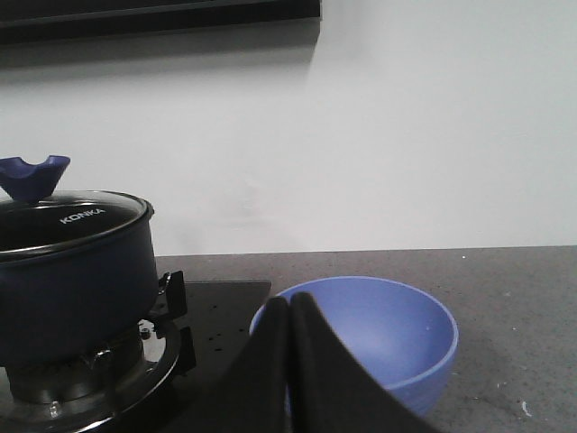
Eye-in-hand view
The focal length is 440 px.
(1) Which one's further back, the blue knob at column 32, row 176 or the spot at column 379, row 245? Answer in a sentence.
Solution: The spot at column 379, row 245 is deeper.
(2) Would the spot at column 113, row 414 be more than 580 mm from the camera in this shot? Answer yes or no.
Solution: no
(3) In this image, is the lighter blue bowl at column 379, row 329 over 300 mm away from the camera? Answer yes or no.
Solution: yes
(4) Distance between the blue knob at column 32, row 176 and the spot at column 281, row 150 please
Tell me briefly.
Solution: About 334 mm, straight-line.
